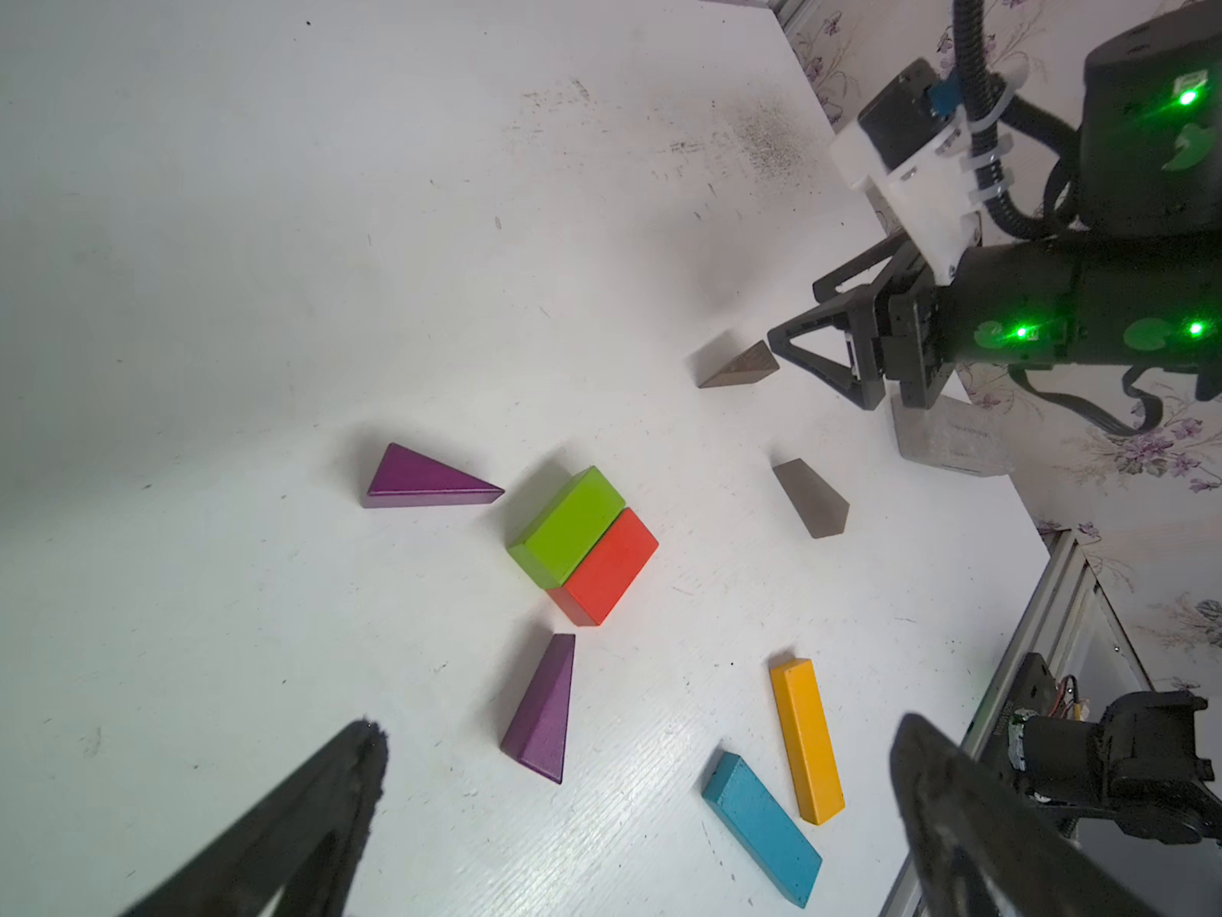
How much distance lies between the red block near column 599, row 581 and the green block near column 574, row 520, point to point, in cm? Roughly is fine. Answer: 3 centimeters
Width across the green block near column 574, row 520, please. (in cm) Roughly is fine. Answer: 3 centimeters
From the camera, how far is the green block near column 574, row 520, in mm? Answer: 281 millimeters
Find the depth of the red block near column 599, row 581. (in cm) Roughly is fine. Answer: 28 centimeters
